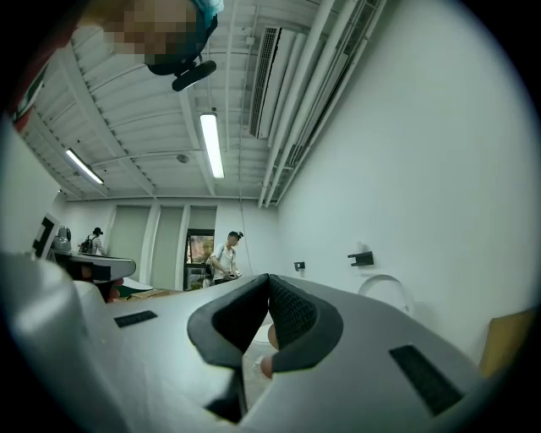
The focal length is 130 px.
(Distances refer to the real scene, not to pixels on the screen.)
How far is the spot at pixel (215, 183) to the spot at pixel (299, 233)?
approx. 6.7 feet
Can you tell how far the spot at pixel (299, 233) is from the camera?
approx. 6.3 feet
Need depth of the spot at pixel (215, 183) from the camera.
approx. 8.7 feet
